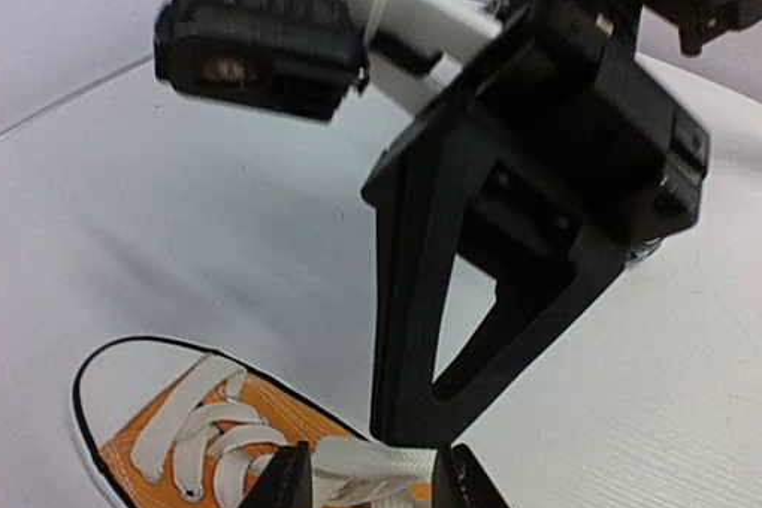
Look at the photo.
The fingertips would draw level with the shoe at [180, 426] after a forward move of 4.5 cm.
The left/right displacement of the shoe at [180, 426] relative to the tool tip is 6.9 cm to the left.
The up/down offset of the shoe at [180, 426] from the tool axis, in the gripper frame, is 4.9 cm down.
